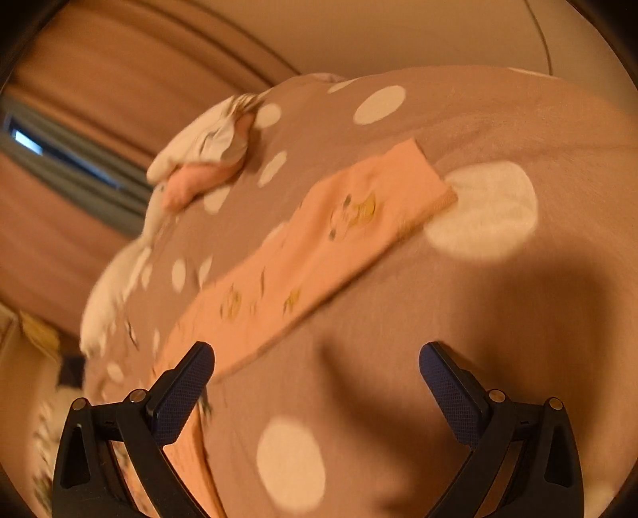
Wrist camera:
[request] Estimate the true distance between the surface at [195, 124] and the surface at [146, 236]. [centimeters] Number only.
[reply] 64.1
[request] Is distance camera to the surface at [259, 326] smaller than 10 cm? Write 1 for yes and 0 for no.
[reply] 0
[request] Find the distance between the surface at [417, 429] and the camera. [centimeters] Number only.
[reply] 9.8
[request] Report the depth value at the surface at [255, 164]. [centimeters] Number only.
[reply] 40.8
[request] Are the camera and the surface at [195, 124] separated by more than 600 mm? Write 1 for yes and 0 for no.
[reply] 0
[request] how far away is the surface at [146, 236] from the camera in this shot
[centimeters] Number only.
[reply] 79.9
